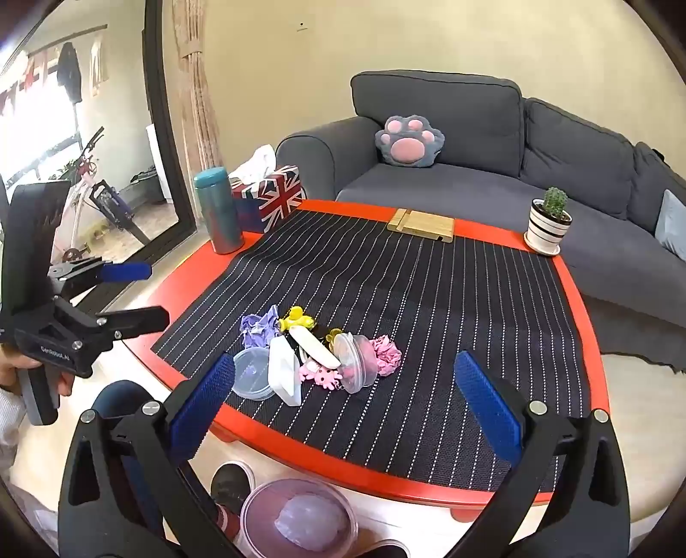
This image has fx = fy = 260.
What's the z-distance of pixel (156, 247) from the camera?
About 131.7 cm.
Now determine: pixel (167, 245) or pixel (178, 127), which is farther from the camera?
That would be pixel (167, 245).
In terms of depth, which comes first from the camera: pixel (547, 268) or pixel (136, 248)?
It's pixel (547, 268).
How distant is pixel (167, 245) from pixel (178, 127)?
They're about 72.3 cm apart.
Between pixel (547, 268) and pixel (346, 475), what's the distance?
I get 47.3 cm.
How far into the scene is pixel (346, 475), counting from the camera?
Approximately 18.4 cm.
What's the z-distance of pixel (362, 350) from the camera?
Estimated at 23.8 cm.
